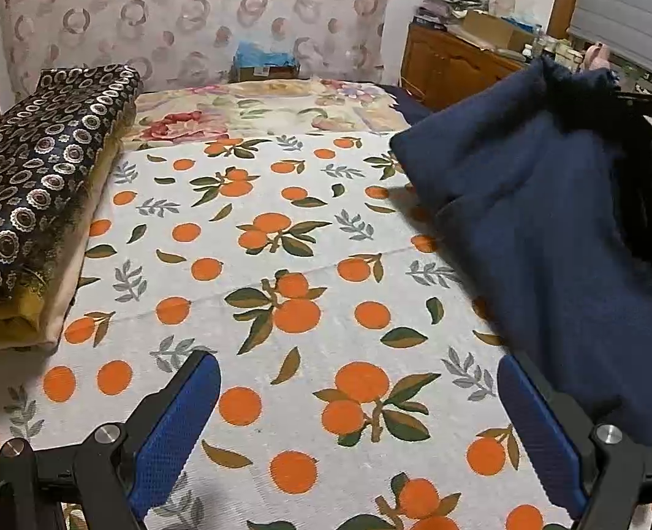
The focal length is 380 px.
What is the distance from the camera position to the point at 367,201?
0.304 metres

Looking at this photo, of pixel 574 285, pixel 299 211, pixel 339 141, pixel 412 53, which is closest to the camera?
pixel 574 285

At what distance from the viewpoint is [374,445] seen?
6.48 inches

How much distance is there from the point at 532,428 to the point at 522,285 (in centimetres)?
16.2

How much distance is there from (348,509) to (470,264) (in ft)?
0.580

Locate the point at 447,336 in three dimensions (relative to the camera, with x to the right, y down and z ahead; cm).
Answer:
(7.2, 4.3, 21.6)

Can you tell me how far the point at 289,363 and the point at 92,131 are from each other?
20.5 cm

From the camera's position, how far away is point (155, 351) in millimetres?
183

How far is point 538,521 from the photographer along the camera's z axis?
0.135 m

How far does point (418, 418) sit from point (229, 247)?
159 mm

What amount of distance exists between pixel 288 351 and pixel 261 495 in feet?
0.258

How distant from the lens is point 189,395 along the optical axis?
0.305 ft

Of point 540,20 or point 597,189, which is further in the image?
point 540,20

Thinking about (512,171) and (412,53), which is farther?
(412,53)

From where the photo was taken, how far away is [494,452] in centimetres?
16.4

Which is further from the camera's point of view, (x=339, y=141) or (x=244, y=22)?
(x=244, y=22)

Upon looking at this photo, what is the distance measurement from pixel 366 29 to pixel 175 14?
1032 millimetres

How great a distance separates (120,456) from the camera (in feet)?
0.219

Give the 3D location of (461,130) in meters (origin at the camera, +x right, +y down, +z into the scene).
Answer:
(0.103, -0.104, 0.267)

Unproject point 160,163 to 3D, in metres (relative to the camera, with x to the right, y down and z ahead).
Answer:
(-0.153, -0.091, 0.315)

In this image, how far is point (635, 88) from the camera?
1.083 metres

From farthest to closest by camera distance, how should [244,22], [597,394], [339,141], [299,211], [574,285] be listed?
[244,22] > [339,141] > [299,211] > [574,285] > [597,394]

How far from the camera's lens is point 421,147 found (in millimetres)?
277
